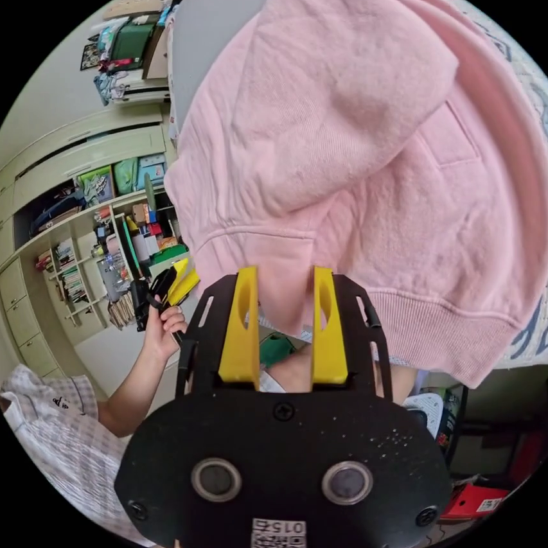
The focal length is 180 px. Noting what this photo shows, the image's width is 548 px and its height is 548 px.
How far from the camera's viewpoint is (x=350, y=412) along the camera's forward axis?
42mm

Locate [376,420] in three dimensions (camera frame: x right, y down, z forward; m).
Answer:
(0.031, 0.045, 0.038)

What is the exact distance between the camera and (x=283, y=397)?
0.048 m

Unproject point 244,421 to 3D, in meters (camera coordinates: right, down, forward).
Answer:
(-0.010, 0.043, 0.042)

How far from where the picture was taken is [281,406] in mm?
47

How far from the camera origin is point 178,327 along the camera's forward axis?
0.314 meters

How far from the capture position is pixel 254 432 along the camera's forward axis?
4.0 centimetres

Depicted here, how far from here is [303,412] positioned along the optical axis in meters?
0.044

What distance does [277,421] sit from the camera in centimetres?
4.2

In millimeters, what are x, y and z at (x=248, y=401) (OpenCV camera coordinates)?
(-8, 39, 48)

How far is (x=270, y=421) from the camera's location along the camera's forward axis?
4.2 centimetres

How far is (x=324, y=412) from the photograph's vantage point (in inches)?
1.70
